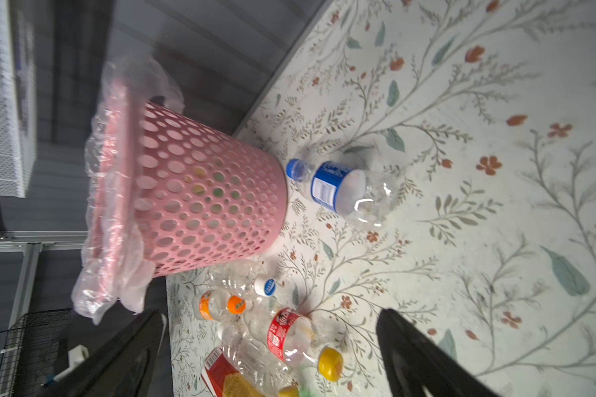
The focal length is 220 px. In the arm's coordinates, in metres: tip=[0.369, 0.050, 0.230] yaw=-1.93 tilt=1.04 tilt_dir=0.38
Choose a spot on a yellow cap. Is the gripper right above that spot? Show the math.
Yellow cap: at (330, 364)
Spot straight below the gripper: (422, 277)
Error right in the picture ≈ -0.097 m
Error up in the picture ≈ -0.095 m
Picture right, in the arm's axes = (cos(yaw), sin(yaw)) = (cos(-1.93), sin(-1.93)) = (-0.352, -0.936)
Picture up, in the arm's axes = (-sin(yaw), cos(yaw)) = (0.936, -0.352)
Move = error right × picture right + error up × picture up = -0.097 × (-0.352, -0.936) + (-0.095) × (0.936, -0.352) = (-0.055, 0.124) m
New position = tip + move = (0.369, 0.050) + (-0.055, 0.124) = (0.314, 0.174) m
Distance to move = √((-0.055)² + 0.124²) = 0.136 m
Lined up (within 0.02 m)? 0.136 ≥ 0.02, so no
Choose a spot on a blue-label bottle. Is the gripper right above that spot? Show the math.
Blue-label bottle: at (342, 190)
Spot straight below the gripper: (422, 277)
Error right in the picture ≈ -0.050 m
Error up in the picture ≈ 0.088 m
Picture right, in the arm's axes = (cos(yaw), sin(yaw)) = (cos(-1.93), sin(-1.93)) = (-0.352, -0.936)
Picture up, in the arm's axes = (-sin(yaw), cos(yaw)) = (0.936, -0.352)
Move = error right × picture right + error up × picture up = -0.050 × (-0.352, -0.936) + 0.088 × (0.936, -0.352) = (0.100, 0.016) m
New position = tip + move = (0.369, 0.050) + (0.100, 0.016) = (0.469, 0.066) m
Distance to move = √(0.100² + 0.016²) = 0.101 m
Lined up (within 0.02 m)? 0.101 ≥ 0.02, so no
